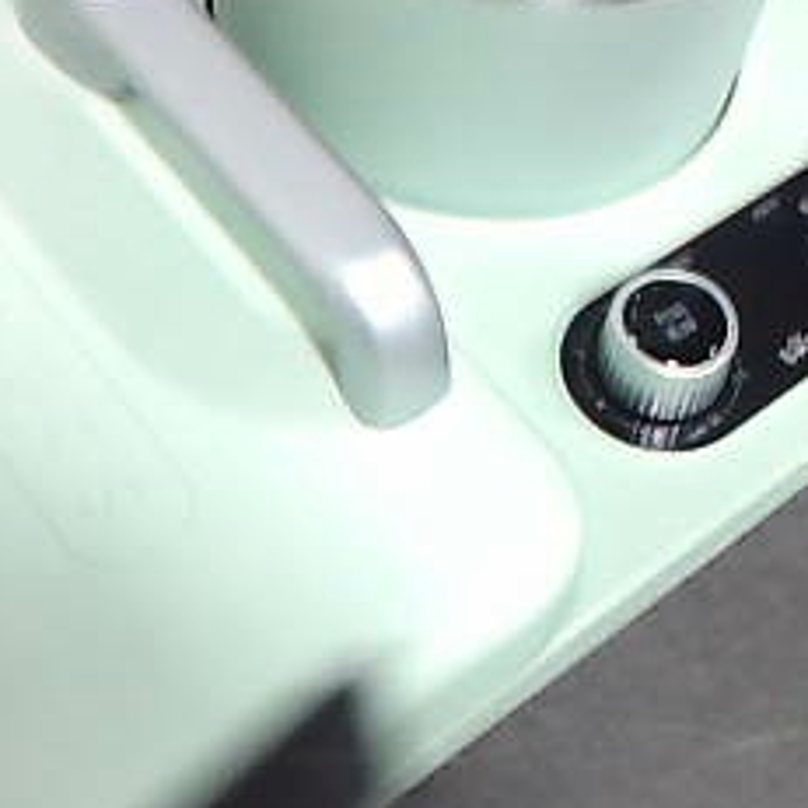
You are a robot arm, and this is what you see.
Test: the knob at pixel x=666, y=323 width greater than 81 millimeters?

no

